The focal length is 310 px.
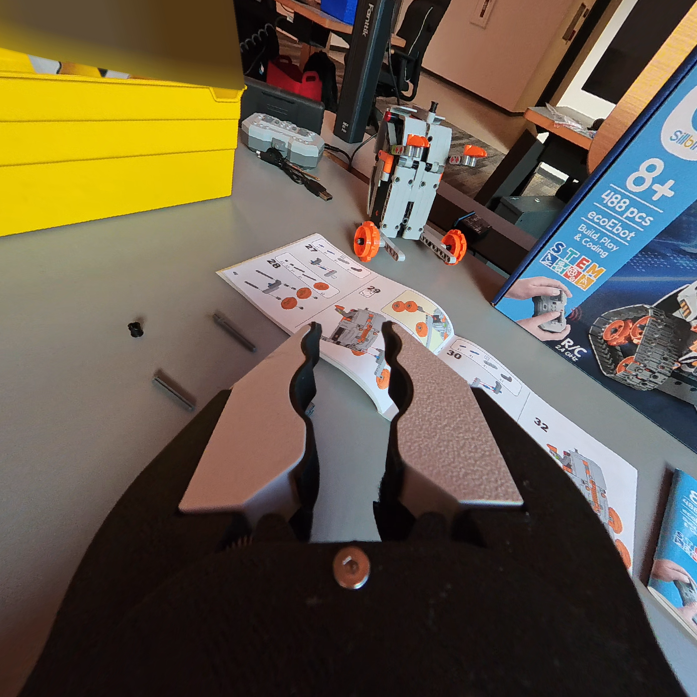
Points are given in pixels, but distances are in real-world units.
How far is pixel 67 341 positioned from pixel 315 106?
1.452ft

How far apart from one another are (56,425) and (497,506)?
0.21 metres

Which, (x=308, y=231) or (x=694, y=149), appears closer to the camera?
(x=694, y=149)

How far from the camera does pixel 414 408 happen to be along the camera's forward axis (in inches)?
3.38

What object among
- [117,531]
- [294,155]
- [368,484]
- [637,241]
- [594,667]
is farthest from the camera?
[294,155]

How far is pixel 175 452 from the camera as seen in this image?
0.07 m

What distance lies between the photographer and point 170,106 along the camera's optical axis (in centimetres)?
24.7

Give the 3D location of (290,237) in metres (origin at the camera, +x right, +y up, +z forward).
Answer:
(-0.061, 0.117, 0.331)

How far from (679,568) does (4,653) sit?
14.05 inches

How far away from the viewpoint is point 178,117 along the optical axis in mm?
256

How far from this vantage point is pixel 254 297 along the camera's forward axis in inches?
10.24

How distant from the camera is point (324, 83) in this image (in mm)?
2588

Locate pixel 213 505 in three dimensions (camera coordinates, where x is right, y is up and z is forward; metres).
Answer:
(-0.028, -0.032, 0.064)

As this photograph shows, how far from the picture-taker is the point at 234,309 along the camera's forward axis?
25.0cm

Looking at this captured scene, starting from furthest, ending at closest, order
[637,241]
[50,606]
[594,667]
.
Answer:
[637,241] > [50,606] > [594,667]

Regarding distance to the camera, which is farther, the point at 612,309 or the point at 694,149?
the point at 612,309

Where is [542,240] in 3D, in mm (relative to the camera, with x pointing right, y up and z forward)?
(182, 100, 286)

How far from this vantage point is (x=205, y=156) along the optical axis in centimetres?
29.6

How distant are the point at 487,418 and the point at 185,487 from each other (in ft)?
0.24

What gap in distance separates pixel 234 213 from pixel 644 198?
0.36 m

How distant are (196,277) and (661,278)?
0.38 m

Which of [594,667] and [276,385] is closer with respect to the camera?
[594,667]

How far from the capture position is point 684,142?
203 millimetres
